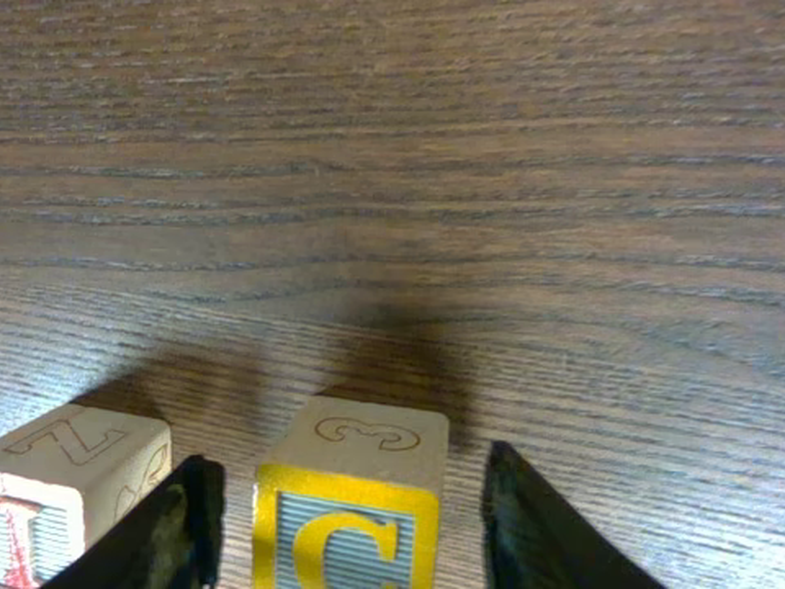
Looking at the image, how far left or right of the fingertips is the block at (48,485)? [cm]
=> left by 5.1 centimeters
